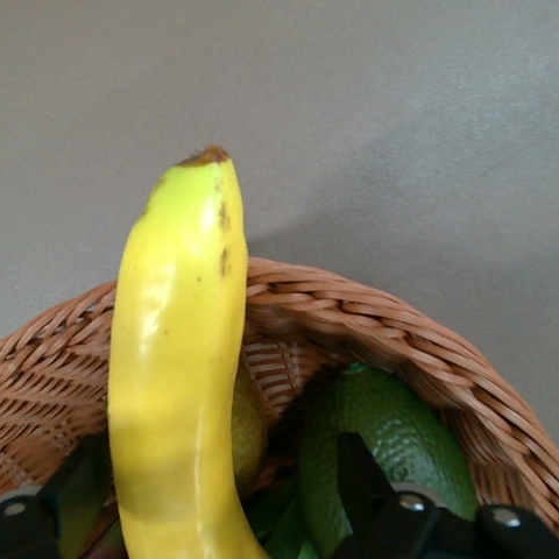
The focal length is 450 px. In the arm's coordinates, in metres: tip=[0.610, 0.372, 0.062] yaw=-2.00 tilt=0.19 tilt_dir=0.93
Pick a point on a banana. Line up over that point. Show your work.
Banana: at (179, 349)
Going straight down, the gripper lands at: (223, 445)
Offset right in the picture ~ 0.001 m
Offset up in the picture ~ 0.046 m
Picture right, in the arm's axes = (cos(yaw), sin(yaw)) = (cos(-2.00), sin(-2.00)) = (-0.416, -0.909)
Picture up, in the arm's axes = (-sin(yaw), cos(yaw)) = (0.909, -0.416)
Move = offset right * picture right + offset up * picture up = 0.001 * (-0.416, -0.909) + 0.046 * (0.909, -0.416) = (0.041, -0.020) m
Goal = tip + move = (0.610, 0.372) + (0.041, -0.020) = (0.651, 0.352) m
Length of the move = sqrt(0.041**2 + (-0.020)**2) = 0.046 m
Lined up already (within 0.02 m)? 0.046 >= 0.02, so no
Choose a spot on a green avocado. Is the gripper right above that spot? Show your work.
Green avocado: at (397, 438)
Going straight down, the gripper lands at: (223, 445)
Offset right in the picture ~ 0.060 m
Offset up in the picture ~ 0.008 m
Picture right, in the arm's axes = (cos(yaw), sin(yaw)) = (cos(-2.00), sin(-2.00)) = (-0.416, -0.909)
Picture up, in the arm's axes = (-sin(yaw), cos(yaw)) = (0.909, -0.416)
Move = offset right * picture right + offset up * picture up = 0.060 * (-0.416, -0.909) + 0.008 * (0.909, -0.416) = (-0.018, -0.058) m
Goal = tip + move = (0.610, 0.372) + (-0.018, -0.058) = (0.592, 0.314) m
Length of the move = sqrt((-0.018)**2 + (-0.058)**2) = 0.061 m
Lined up (within 0.02 m)? 0.061 >= 0.02, so no
